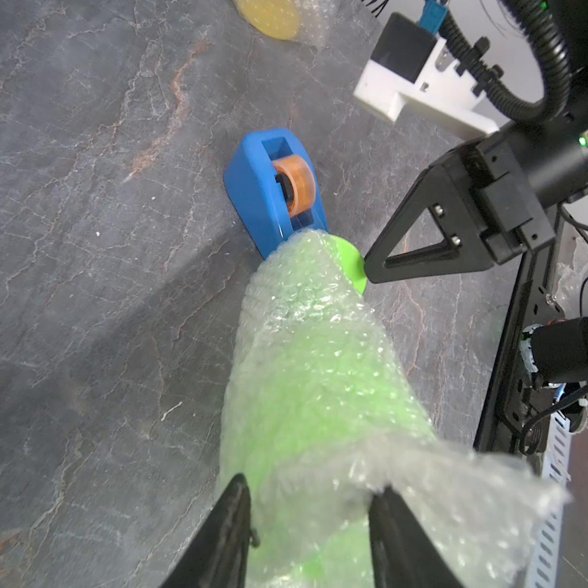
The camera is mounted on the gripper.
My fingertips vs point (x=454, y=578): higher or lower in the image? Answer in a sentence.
The fingertips are higher in the image.
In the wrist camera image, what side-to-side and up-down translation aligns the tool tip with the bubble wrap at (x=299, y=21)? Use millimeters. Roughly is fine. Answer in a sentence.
I'd say 8 mm left and 173 mm up.
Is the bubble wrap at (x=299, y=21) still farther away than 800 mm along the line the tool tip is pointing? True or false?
False.
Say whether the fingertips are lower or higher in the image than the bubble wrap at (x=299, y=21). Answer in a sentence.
The fingertips are lower in the image.
